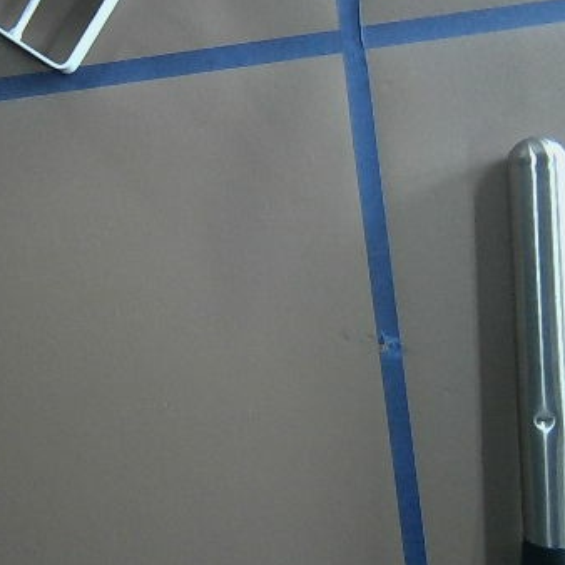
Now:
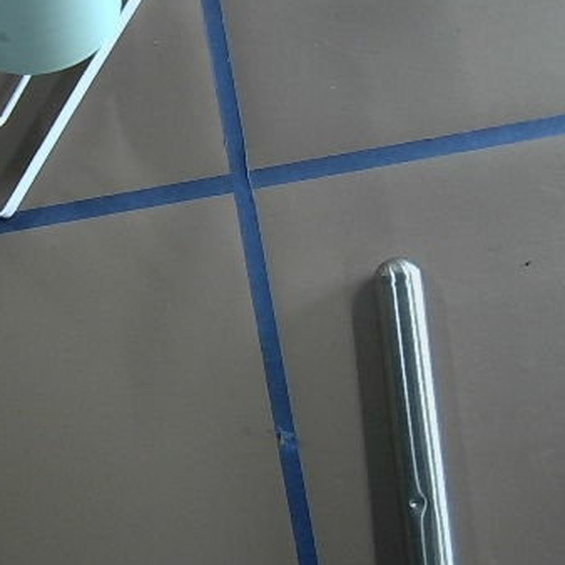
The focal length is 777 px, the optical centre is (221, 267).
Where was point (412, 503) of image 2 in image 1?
[536, 422]
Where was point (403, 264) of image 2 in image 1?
[547, 144]
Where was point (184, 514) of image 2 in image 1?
[268, 426]
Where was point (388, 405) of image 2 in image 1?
[512, 310]
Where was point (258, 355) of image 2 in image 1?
[362, 247]
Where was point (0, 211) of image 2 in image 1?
[63, 63]
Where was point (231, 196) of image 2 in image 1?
[339, 57]
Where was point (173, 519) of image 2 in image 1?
[255, 431]
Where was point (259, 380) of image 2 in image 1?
[362, 277]
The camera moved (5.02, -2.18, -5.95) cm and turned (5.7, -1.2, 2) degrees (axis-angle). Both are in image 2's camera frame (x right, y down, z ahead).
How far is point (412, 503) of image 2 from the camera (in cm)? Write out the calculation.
In image 1: (536, 422)
Lens distortion: small
Without the rotation = (536, 422) rotated by (-5.7, 1.2, -2) degrees = (570, 494)
Disparity in x = 570 - 412 = 158 px
Pixels from centre = 570 - 221 = 349 px
Depth = (focal length × move right - pixels from centre × move ahead) / disparity = (777 × 5.02 - 349 × (-5.95)) / 158 = (3900.54 - (-2076.55)) / 158 = 5977.09 / 158 = 37.8 cm
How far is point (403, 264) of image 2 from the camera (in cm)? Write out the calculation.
In image 1: (547, 144)
Lens distortion: small
Without the rotation = (547, 144) rotated by (-5.7, 1.2, -2) degrees = (559, 210)
Disparity in x = 559 - 403 = 156 px
Pixels from centre = 559 - 221 = 338 px
Depth = (focal length × move right - pixels from centre × move ahead) / disparity = (777 × 5.02 - 338 × (-5.95)) / 156 = (3900.54 - (-2011.1)) / 156 = 5911.64 / 156 = 37.9 cm
